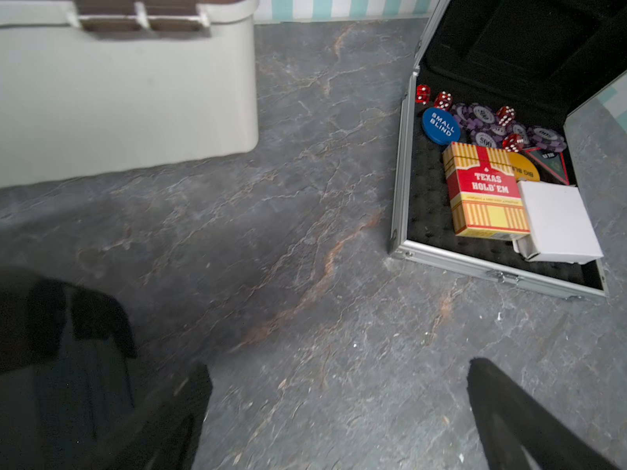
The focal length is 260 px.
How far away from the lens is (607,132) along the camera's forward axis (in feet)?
1.164

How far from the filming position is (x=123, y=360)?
17.2cm

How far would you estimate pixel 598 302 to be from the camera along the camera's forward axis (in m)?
0.249

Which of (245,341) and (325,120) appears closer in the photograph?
(245,341)

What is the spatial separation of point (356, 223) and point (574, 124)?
385 mm

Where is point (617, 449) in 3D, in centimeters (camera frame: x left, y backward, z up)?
(-25.5, -20.1, -17.0)

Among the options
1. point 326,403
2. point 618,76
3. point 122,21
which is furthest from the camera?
point 618,76

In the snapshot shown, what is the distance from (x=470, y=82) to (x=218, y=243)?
0.316 meters

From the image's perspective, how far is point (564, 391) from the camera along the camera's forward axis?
214mm

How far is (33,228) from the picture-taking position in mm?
218

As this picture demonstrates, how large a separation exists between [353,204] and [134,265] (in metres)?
0.188

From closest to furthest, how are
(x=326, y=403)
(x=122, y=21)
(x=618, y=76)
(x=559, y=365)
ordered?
(x=122, y=21) → (x=326, y=403) → (x=559, y=365) → (x=618, y=76)

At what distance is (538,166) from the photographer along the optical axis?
278 millimetres

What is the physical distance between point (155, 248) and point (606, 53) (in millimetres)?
471

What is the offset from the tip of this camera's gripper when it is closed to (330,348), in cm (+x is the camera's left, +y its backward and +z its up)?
(-0.5, -11.3, -3.6)

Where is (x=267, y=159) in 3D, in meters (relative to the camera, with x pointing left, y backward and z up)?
(0.044, -0.265, 0.071)

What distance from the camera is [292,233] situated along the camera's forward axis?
240mm

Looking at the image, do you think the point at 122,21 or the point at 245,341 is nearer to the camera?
the point at 122,21

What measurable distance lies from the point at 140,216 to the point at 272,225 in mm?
106

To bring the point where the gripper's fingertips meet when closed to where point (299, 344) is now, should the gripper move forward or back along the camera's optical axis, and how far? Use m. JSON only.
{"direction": "forward", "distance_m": 0.112}

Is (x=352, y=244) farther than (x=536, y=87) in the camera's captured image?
No

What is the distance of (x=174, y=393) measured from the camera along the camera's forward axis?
82 millimetres

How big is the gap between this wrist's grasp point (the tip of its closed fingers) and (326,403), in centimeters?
12.0

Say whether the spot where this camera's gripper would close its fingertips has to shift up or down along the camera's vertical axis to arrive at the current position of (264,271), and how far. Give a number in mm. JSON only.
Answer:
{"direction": "up", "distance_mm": 20}

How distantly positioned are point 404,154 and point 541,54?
0.196 m

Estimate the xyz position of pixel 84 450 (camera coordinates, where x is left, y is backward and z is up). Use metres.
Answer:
(0.095, -0.121, -0.084)

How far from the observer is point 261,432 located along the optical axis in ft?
0.612
